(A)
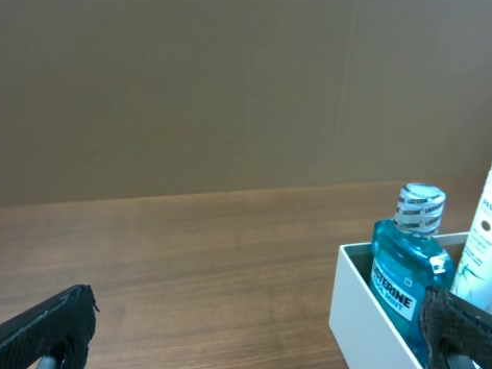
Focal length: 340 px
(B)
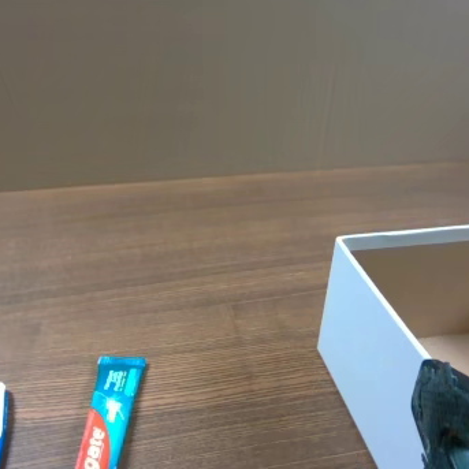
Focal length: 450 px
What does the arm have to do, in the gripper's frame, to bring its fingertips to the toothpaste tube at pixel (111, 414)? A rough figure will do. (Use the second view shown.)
Left 6 centimeters, then down 16 centimeters, then forward 12 centimeters
